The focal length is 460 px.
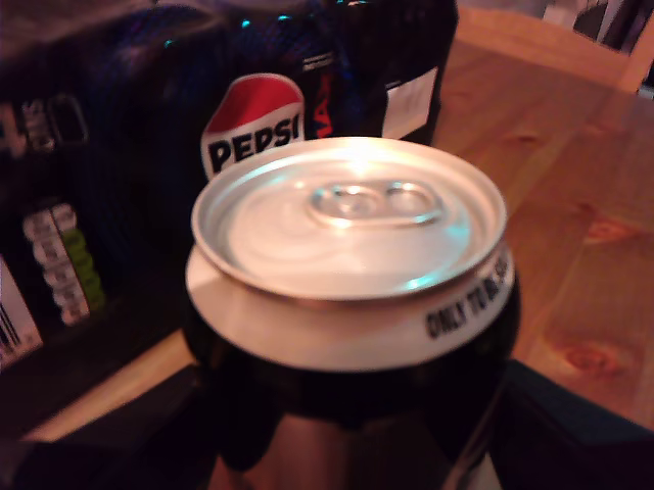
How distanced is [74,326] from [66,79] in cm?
7.9

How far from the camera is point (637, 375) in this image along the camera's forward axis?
0.714 ft

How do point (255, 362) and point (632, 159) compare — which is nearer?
point (255, 362)

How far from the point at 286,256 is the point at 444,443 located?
0.04 meters

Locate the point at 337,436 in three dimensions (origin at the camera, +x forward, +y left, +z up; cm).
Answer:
(6.9, -0.1, -2.8)

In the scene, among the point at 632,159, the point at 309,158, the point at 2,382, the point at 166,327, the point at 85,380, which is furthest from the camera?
the point at 632,159

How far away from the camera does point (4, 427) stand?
0.15 meters

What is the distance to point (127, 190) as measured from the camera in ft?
0.50

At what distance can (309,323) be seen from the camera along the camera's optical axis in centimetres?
6.4

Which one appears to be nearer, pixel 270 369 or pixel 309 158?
pixel 270 369

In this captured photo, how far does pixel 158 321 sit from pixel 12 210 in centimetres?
7.8

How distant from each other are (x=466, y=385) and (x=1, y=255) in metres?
0.13

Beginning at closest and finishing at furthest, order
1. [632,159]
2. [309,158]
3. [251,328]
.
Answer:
[251,328], [309,158], [632,159]

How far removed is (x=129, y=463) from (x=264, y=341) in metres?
0.04

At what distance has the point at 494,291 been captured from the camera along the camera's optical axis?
2.91 inches

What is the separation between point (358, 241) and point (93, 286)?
0.12m

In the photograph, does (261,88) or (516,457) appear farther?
(261,88)

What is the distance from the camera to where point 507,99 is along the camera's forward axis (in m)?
0.49

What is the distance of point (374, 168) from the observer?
95 millimetres

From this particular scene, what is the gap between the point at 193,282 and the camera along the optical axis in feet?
0.23

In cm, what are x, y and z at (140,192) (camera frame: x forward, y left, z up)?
(15.6, 6.5, 2.0)

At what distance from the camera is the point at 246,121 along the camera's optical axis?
0.603 ft

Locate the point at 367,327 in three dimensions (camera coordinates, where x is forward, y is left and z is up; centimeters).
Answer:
(6.4, -0.5, -1.1)
